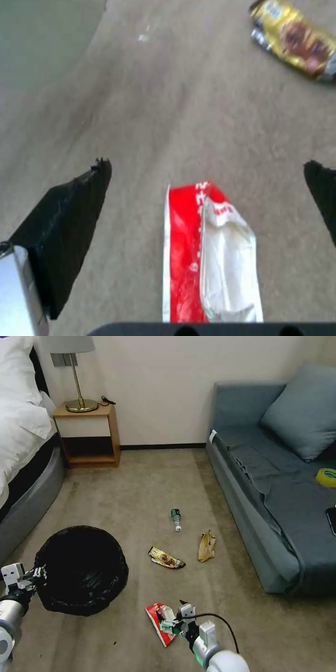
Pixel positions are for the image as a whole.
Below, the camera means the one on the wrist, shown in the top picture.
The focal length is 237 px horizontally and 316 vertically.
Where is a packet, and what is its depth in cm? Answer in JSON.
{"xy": [208, 256], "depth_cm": 22.5}
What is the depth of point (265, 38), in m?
0.386
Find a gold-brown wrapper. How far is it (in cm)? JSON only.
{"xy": [308, 42], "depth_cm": 35.6}
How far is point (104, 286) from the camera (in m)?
0.273
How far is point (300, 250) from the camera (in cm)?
24.8
